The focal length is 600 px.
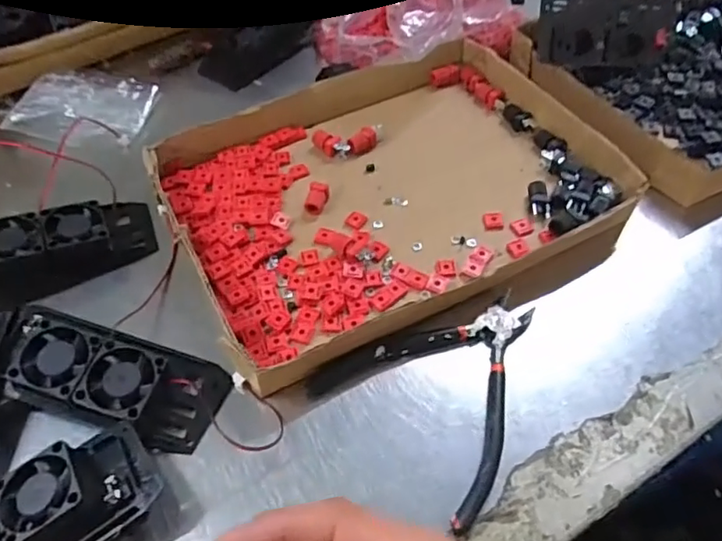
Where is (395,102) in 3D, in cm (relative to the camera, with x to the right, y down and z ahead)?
(3.1, -15.1, 53.6)

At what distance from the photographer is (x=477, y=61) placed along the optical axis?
538 mm

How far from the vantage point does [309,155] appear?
49.0 centimetres

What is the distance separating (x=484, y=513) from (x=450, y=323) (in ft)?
0.368

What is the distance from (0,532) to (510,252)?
338mm

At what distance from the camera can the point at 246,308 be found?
395 millimetres

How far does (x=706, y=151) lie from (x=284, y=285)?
1.133 ft

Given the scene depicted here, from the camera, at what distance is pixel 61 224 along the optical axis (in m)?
0.419

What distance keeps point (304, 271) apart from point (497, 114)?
0.231 metres

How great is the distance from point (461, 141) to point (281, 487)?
1.029 ft

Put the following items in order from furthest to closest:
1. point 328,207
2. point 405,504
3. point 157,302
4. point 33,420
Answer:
1. point 328,207
2. point 157,302
3. point 33,420
4. point 405,504

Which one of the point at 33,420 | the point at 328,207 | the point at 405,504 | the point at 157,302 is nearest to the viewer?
the point at 405,504

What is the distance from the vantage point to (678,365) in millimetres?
371

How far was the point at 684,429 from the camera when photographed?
0.348 m

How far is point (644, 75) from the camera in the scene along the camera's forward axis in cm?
53.4

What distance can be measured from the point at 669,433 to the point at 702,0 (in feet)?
1.503

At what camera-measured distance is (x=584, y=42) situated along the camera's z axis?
1.690 ft

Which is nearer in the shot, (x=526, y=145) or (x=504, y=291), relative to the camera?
(x=504, y=291)

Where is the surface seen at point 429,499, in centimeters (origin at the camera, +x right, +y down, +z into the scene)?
(3.7, 12.4, 32.3)

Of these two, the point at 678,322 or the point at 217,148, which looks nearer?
the point at 678,322

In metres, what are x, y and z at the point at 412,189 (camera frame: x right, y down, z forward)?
(0.041, -0.063, 0.467)

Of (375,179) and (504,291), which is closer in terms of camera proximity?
(504,291)

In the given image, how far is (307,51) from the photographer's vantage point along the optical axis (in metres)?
0.597
